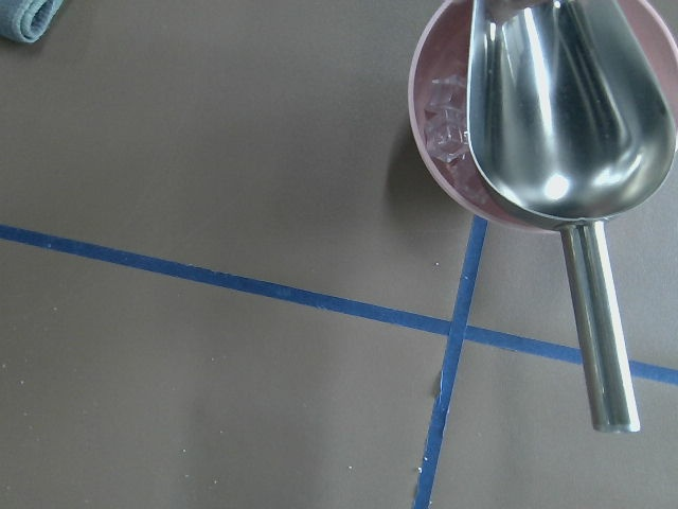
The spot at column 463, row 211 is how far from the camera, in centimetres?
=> 33.3 cm.
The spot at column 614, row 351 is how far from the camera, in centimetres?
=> 21.8 cm.
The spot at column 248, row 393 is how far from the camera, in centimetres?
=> 33.2 cm.
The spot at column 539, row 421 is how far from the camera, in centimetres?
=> 32.5 cm.
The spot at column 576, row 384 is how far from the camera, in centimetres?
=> 32.5 cm.
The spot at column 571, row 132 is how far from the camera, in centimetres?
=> 25.2 cm.
